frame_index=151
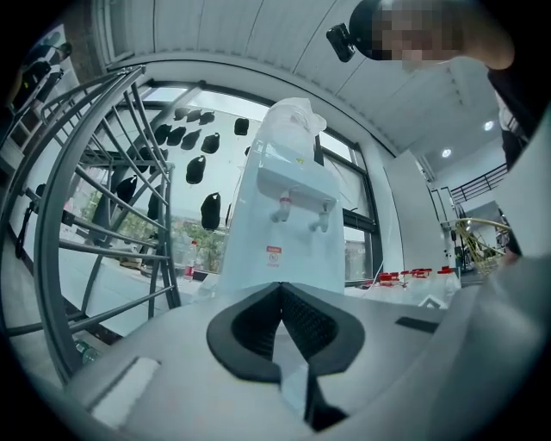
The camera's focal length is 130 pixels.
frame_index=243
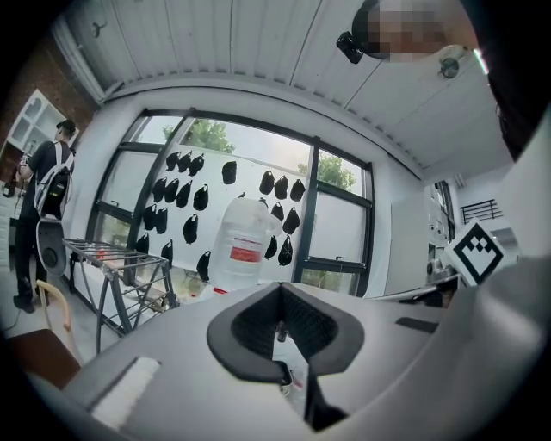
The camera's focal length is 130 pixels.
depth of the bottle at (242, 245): 570 millimeters
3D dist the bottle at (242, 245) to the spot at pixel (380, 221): 1558 millimeters
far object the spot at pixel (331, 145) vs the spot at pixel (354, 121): the spot at pixel (331, 145)
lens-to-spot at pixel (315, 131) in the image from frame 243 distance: 1359 millimeters
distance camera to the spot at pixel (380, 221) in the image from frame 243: 1293 millimeters
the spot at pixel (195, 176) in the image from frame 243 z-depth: 1139 millimeters
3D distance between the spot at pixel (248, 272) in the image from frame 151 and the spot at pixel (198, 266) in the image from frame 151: 665 millimeters
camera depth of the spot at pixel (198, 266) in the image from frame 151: 699 millimeters
